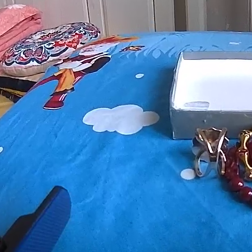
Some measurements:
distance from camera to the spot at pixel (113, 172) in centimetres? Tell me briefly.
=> 21.7 centimetres or so.
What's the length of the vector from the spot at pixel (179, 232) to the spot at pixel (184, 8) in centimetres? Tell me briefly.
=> Around 90.2 centimetres.
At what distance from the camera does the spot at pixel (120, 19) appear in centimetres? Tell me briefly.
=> About 100.9 centimetres from the camera.
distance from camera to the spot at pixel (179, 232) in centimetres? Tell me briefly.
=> Roughly 15.7 centimetres from the viewpoint.
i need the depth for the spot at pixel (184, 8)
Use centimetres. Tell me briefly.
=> About 87.1 centimetres from the camera.
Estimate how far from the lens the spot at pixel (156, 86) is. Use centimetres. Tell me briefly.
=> Roughly 34.6 centimetres.
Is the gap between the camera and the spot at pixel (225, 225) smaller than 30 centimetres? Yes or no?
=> yes
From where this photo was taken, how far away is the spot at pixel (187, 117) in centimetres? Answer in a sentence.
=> It's roughly 22.2 centimetres from the lens.
